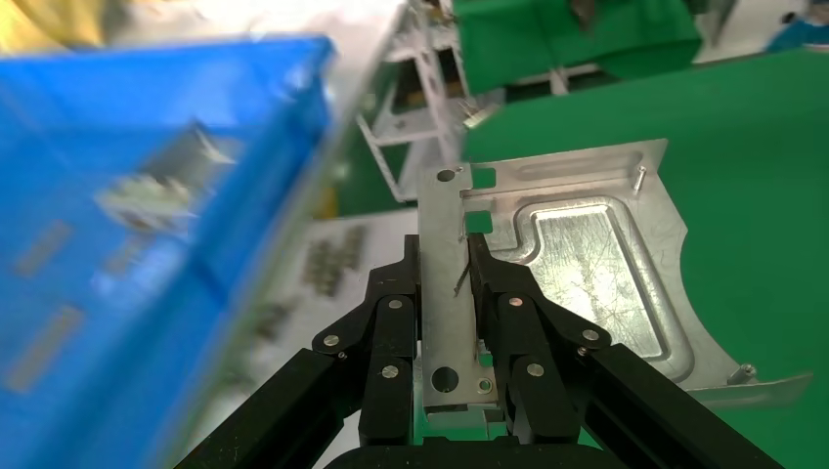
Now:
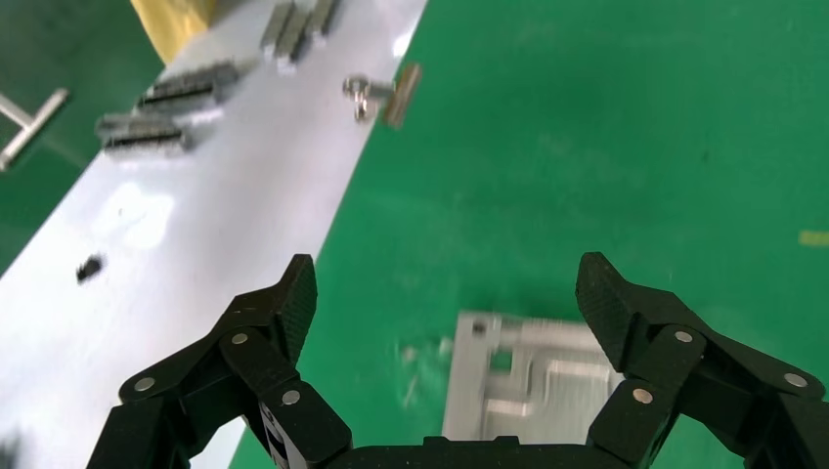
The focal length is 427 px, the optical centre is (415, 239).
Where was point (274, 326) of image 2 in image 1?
on the gripper
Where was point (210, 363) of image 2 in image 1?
on the gripper
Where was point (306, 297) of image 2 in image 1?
on the gripper
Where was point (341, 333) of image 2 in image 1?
out of view
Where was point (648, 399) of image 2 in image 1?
on the gripper
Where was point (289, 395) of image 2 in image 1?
on the gripper
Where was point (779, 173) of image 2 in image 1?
[767, 441]
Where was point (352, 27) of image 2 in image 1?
[391, 254]
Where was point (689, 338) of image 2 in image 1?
on the gripper
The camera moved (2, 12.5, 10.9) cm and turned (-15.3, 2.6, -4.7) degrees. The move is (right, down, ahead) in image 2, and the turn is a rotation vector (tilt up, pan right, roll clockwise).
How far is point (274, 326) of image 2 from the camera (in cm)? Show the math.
Match in image 1: it moves with the camera, so can't triangulate
Estimated depth ≈ 12.0 cm
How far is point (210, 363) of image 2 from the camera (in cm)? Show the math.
Match in image 1: it moves with the camera, so can't triangulate
Estimated depth ≈ 10.6 cm
